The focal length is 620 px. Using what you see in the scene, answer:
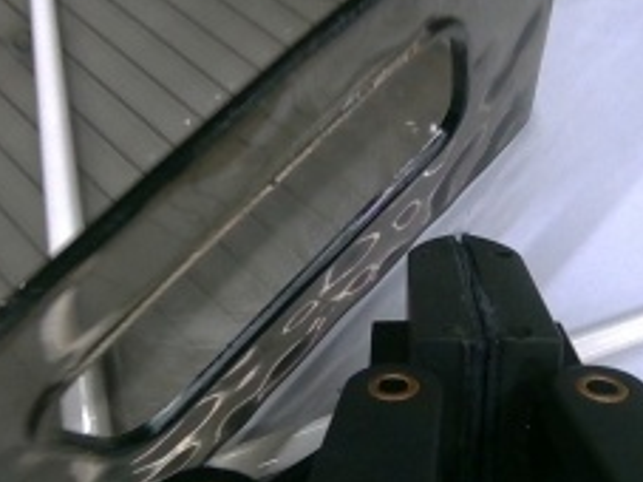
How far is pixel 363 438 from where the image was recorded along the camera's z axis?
62mm

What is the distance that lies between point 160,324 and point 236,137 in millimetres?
84

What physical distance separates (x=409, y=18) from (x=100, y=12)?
0.452ft

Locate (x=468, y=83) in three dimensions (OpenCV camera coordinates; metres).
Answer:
(0.028, -0.030, 0.113)

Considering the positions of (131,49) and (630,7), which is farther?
(131,49)

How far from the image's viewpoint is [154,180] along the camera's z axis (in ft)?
0.235

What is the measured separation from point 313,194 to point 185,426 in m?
0.067

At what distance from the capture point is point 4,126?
18.6cm

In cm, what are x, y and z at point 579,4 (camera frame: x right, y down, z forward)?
(7.2, -6.6, 16.3)

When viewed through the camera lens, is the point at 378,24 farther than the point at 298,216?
No

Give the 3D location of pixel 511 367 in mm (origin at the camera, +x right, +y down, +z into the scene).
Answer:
(23, 15, 71)

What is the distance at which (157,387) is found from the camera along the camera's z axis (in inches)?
5.66

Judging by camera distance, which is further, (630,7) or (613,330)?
(630,7)

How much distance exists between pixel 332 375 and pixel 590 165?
8.1cm

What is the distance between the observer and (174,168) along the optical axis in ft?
0.235

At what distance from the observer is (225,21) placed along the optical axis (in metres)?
0.184

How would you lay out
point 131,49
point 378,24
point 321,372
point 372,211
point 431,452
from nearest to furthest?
point 431,452 → point 378,24 → point 372,211 → point 321,372 → point 131,49

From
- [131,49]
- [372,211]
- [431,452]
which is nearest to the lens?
[431,452]

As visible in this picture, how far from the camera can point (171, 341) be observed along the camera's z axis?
14.7 cm

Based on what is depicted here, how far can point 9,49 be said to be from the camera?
197 millimetres

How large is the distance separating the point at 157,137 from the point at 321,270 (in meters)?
0.079

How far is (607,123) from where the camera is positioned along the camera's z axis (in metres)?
0.148

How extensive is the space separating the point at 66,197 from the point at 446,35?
0.115m
